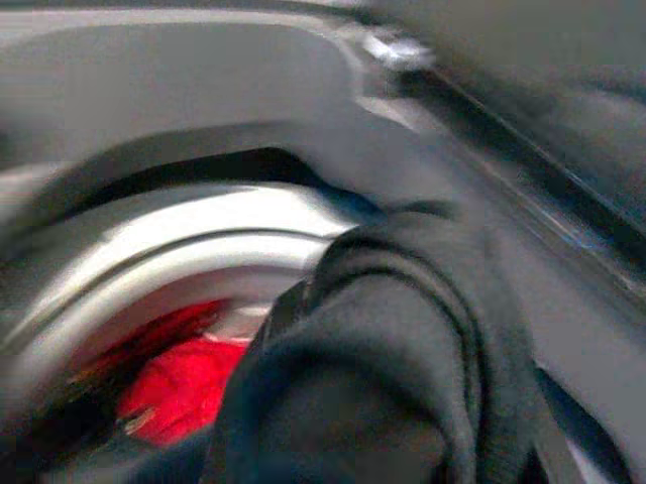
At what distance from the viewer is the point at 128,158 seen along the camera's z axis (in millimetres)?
223

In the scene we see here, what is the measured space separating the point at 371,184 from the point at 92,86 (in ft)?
0.607

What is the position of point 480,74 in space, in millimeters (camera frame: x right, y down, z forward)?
(98, -103, 256)

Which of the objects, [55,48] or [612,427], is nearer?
[55,48]

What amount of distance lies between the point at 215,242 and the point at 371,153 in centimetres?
14.2

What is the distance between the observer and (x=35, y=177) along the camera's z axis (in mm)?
191

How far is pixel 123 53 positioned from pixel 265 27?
8.4 centimetres

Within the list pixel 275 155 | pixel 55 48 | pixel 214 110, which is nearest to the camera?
pixel 55 48

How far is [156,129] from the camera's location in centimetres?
22.2

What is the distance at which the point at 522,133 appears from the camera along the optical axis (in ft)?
0.791

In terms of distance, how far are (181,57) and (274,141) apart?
9.4 cm

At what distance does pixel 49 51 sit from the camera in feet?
0.541

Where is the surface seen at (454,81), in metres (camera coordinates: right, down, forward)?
(0.082, -0.100, 0.258)

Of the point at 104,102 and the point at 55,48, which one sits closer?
the point at 55,48

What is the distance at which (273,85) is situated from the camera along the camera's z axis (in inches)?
10.16

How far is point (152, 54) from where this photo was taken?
0.200 meters

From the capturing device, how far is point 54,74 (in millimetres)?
168
